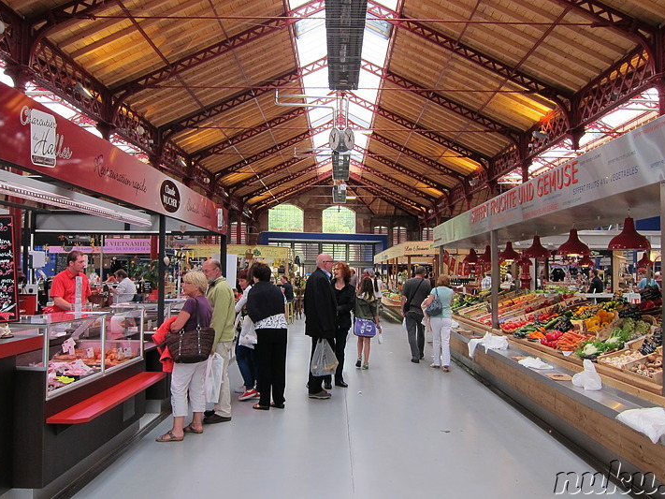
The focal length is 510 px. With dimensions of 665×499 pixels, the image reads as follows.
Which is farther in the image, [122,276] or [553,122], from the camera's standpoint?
[553,122]

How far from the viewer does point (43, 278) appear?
397 inches

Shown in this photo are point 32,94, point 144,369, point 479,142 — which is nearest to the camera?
point 144,369

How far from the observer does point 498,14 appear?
423 inches

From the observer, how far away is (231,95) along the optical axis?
1653cm

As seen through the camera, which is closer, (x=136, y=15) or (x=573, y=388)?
(x=573, y=388)

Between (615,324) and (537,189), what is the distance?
1665mm

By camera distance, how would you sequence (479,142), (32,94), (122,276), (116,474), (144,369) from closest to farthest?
(116,474)
(144,369)
(122,276)
(32,94)
(479,142)

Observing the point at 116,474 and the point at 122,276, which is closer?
the point at 116,474

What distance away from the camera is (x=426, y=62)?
14.5m

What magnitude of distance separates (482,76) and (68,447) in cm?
1330

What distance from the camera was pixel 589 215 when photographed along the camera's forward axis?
18.1 ft

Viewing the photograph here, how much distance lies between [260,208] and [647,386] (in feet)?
107

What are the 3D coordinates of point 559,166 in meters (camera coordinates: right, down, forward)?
(2.28, -0.84, 5.05)

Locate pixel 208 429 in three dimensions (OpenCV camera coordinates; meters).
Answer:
(-1.11, 1.60, 4.58)

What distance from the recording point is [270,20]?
11.6 meters

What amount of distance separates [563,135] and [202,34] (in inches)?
384

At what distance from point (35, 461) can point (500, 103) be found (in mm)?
14908

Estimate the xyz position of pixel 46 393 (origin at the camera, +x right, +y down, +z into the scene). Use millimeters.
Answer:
(-1723, 868, 3132)

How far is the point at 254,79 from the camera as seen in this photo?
1597 cm

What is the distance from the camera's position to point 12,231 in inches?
118

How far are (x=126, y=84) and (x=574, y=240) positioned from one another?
37.3 feet

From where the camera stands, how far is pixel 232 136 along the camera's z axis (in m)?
20.3
